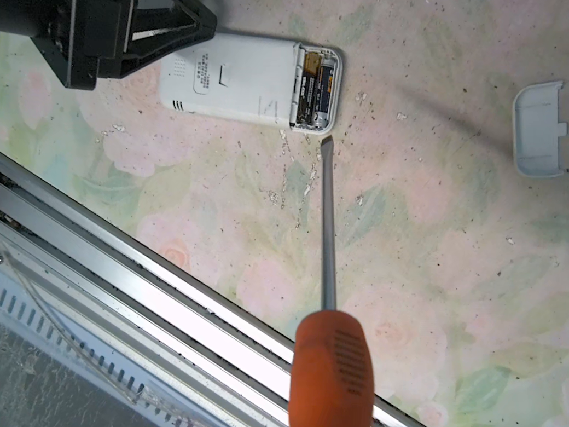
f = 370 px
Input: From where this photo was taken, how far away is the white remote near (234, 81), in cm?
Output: Its depth is about 27.8 cm.
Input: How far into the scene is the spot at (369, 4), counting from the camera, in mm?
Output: 263 mm or so.
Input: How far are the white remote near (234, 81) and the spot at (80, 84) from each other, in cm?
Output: Roughly 10.2 cm.
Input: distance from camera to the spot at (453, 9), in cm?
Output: I'd estimate 24.8 cm.
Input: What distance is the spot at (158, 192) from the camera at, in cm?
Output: I'd estimate 32.2 cm.
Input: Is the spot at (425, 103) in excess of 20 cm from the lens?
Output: Yes.
